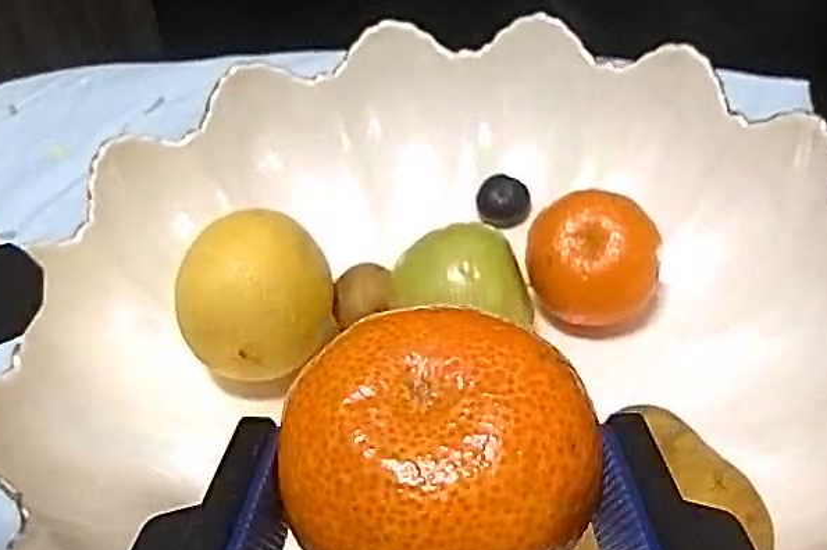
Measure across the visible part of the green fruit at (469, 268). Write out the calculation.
Physical size ≈ 4.0 cm
Endpoints: (401, 258), (523, 277)
Size in pixels = sqrt((523 - 401)^2 + (277 - 258)^2) = 123 px
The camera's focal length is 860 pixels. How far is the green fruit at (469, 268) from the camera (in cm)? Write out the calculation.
Depth = focal length * physical size / size in pixels = 860 * 4.0 / 123 = 28.0 cm
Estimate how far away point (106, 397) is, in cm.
26.6
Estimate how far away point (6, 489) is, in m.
0.20
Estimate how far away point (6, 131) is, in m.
0.44
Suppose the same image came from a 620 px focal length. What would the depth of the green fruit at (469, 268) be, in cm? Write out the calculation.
Depth = focal length * physical size / size in pixels = 620 * 4.0 / 123 = 20.2 cm
